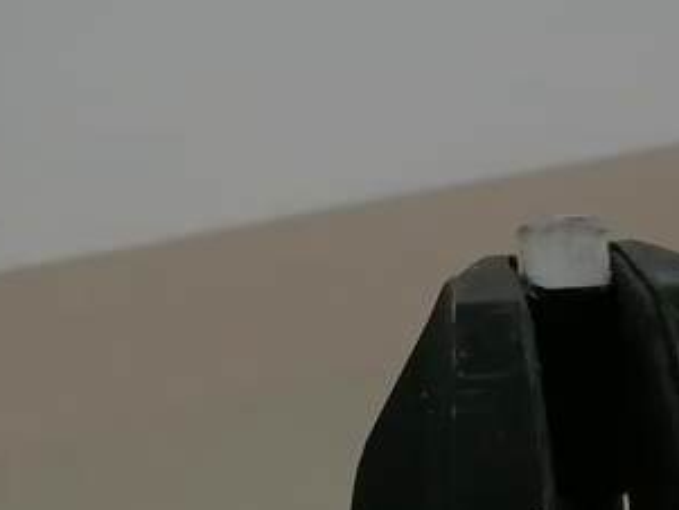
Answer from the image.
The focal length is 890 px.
| the spot at (206, 206)/the spot at (398, 447) farther from lens | the spot at (206, 206) |
| distance from the spot at (206, 206) to the spot at (515, 328) | 49.4 centimetres |
| the spot at (470, 423) vs the spot at (519, 150) nearer | the spot at (470, 423) |
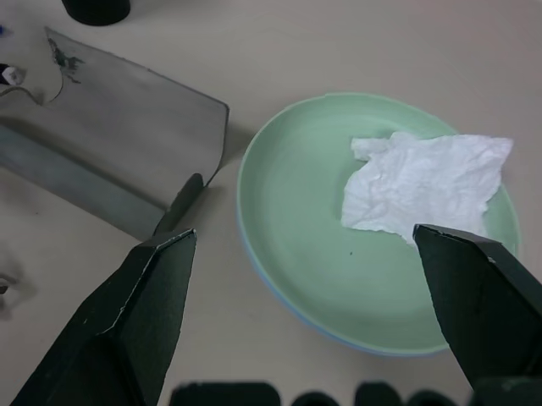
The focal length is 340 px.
| the spot at (275, 374)/the spot at (106, 145) farther from lens | the spot at (106, 145) |
| distance from the spot at (246, 68) to the spot at (275, 374) | 25.2 centimetres |
| the spot at (494, 285) vs the spot at (17, 145) nearer | the spot at (494, 285) |
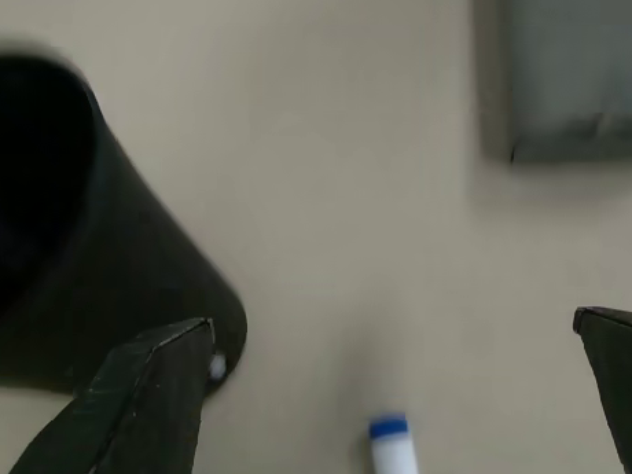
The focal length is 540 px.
| the spot at (161, 429)/the spot at (261, 351) farther from lens | the spot at (261, 351) |
| distance from the spot at (161, 429) to the spot at (614, 62) | 19.6 centimetres |
| the spot at (340, 467) vs the spot at (546, 161) nearer | the spot at (340, 467) |
